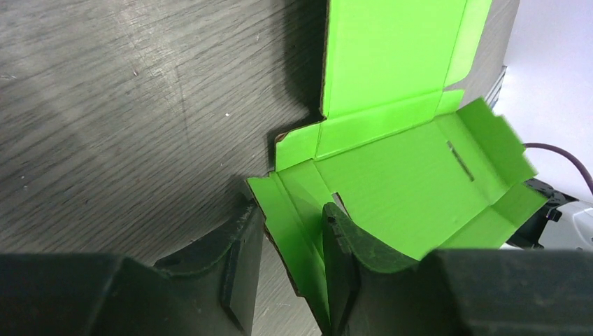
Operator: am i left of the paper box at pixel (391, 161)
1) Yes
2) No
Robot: 1)
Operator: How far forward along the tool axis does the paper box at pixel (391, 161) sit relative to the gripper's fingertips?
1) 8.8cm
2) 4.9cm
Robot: 2)
